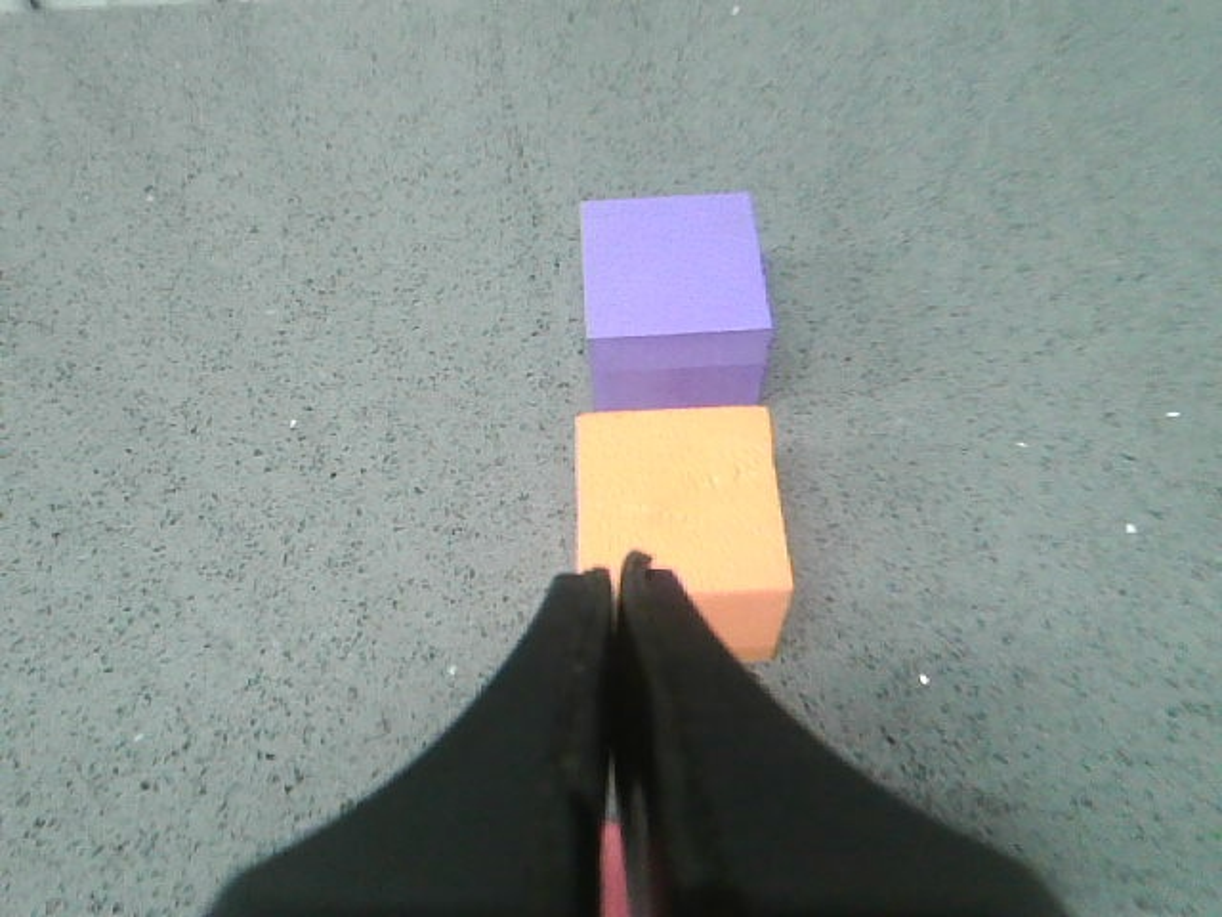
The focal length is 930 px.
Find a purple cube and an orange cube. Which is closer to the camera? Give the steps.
Purple cube: pixel (676, 297), depth ≈ 31.2 cm
Orange cube: pixel (676, 486), depth ≈ 27.5 cm
Compare the depths: 27.5 < 31.2
Answer: orange cube
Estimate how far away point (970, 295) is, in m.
0.38
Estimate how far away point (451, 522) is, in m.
0.34
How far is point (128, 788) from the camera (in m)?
0.29
